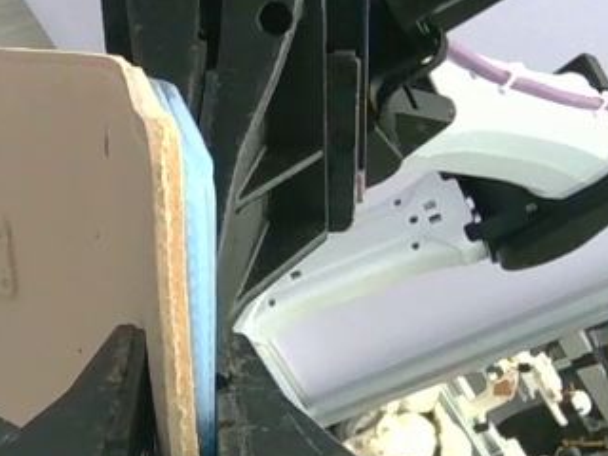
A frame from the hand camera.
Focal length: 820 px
Compared with the tan card holder at (48, 217), is the spot at pixel (160, 453) farther from the camera? -> No
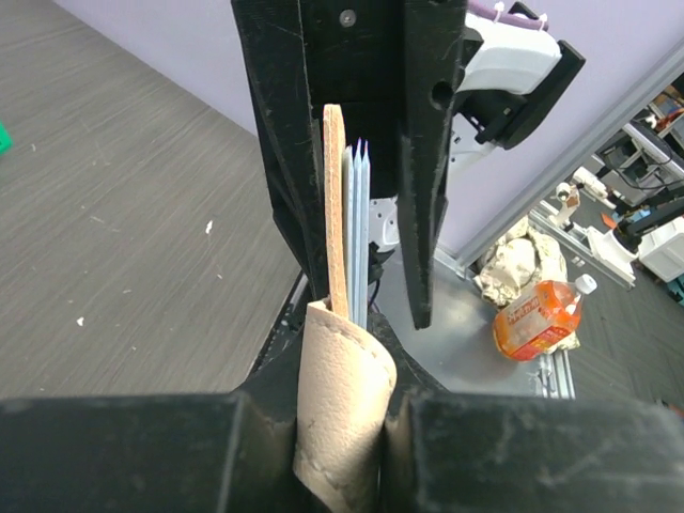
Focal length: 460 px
Compared with the spot at pixel (609, 319), is the spot at pixel (638, 392) farther from the camera? -> No
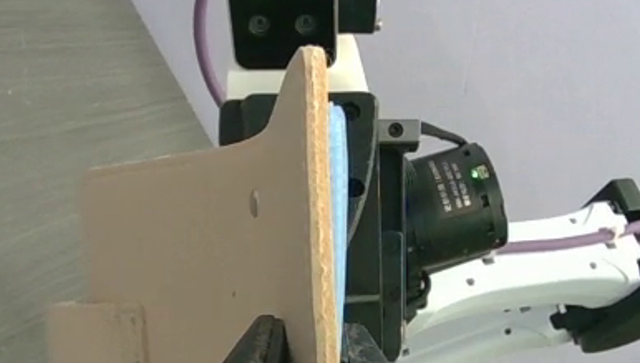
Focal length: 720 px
Compared with the card holder at (196, 242), is the spot at pixel (20, 53) farther from the camera? -> Yes
